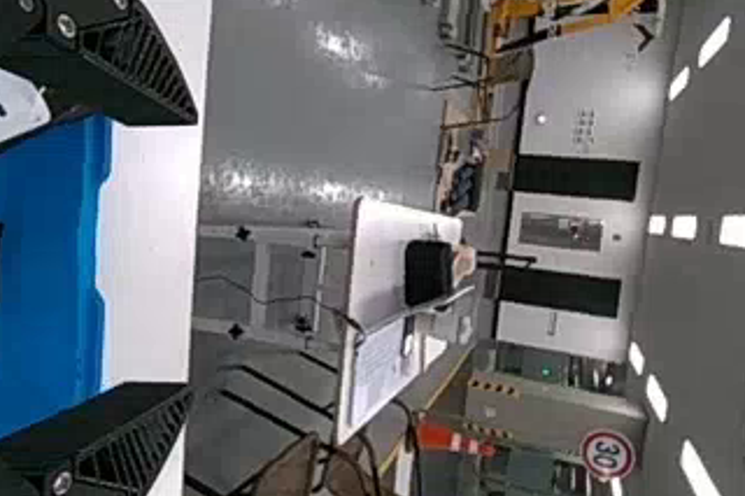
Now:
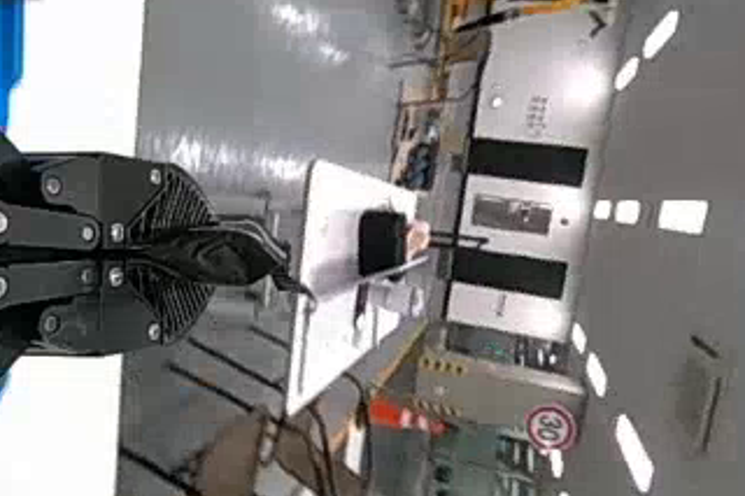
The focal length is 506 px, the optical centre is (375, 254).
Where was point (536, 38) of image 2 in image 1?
[581, 52]
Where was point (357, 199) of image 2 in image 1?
[402, 230]
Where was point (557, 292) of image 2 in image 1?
[611, 310]
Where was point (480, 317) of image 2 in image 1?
[531, 338]
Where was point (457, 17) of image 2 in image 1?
[499, 37]
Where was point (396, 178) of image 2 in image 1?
[441, 200]
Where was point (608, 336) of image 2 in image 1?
[669, 358]
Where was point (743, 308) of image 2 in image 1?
out of view
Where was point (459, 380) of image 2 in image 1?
[511, 402]
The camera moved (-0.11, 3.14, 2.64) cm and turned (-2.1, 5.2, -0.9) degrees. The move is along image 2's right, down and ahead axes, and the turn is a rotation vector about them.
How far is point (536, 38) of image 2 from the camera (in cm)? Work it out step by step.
Match in image 1: (581, 52)
Lens distortion: small
Without the rotation = (581, 52) rotated by (2.1, -5.2, 0.9) degrees = (535, 40)
Shift in y = 40 − 38 = 2 px, too small to triangulate
Estimated depth ≈ 944.5 cm
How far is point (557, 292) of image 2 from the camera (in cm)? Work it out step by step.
Match in image 1: (611, 310)
Lens distortion: small
Without the rotation = (611, 310) rotated by (2.1, -5.2, 0.9) degrees = (556, 293)
Shift in x = 556 − 557 = -1 px, too small to triangulate
Estimated depth ≈ 970.0 cm
